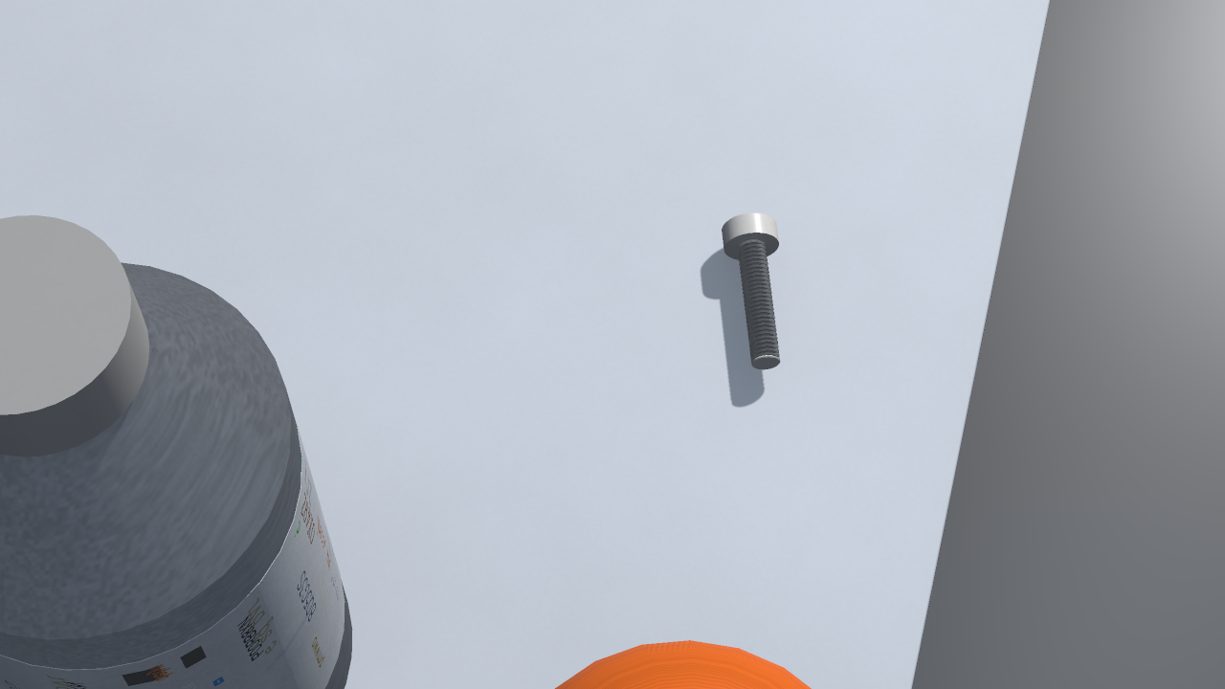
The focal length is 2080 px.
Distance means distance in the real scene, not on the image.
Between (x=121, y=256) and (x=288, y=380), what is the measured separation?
46mm

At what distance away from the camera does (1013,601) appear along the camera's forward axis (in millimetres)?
397

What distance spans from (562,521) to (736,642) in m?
0.041

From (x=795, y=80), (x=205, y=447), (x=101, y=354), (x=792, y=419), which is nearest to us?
(x=101, y=354)

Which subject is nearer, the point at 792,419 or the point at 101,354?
the point at 101,354

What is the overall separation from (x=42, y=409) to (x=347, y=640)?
0.128m

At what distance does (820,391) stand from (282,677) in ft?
0.422

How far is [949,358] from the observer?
42.2 centimetres

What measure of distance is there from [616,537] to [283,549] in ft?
0.327

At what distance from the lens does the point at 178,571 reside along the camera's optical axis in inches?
11.65

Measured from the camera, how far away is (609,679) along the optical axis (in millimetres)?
335

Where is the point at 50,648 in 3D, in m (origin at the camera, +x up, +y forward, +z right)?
(-0.044, 0.299, -0.081)

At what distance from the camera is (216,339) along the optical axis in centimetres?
30.6

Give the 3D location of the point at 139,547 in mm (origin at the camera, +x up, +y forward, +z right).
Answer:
(-29, 292, -67)

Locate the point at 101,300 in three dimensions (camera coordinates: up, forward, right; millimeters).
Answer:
(6, 275, -68)

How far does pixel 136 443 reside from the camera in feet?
0.941

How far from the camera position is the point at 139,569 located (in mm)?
293

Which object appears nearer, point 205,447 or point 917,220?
point 205,447

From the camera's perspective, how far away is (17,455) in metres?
0.278

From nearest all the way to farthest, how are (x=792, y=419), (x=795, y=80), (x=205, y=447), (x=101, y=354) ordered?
(x=101, y=354), (x=205, y=447), (x=792, y=419), (x=795, y=80)

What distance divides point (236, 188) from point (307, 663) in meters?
0.124

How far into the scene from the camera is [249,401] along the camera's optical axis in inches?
12.01
